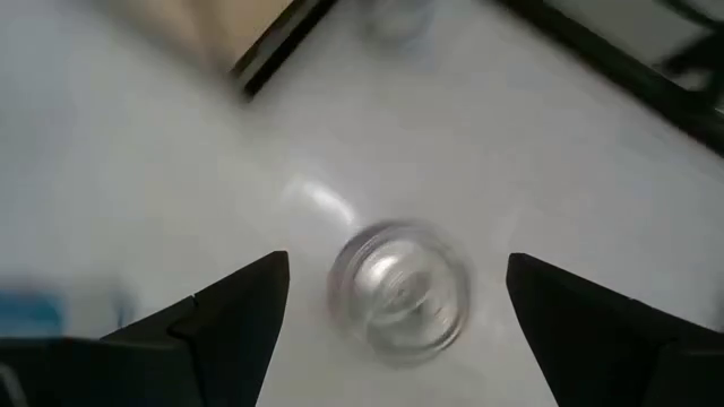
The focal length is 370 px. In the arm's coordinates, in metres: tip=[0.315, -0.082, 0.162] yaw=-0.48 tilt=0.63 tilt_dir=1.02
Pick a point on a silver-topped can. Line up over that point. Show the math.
Silver-topped can: at (398, 288)
Where the gripper would land: (369, 289)
Offset right in the image ≈ 0.019 m
Offset up in the image ≈ 0.001 m
Image right, in the arm's axes = (cos(yaw), sin(yaw)) = (cos(-0.48), sin(-0.48)) = (0.887, -0.462)
Image up, in the arm's axes = (-sin(yaw), cos(yaw)) = (0.462, 0.887)
Move = offset right × image right + offset up × image up = 0.019 × (0.887, -0.462) + 0.001 × (0.462, 0.887) = (0.017, -0.008) m
New position = tip + move = (0.315, -0.082) + (0.017, -0.008) = (0.332, -0.090) m
Distance to move = √(0.017² + (-0.008)²) = 0.019 m
Lined up already (within 0.02 m)? 0.019 < 0.02, so yes
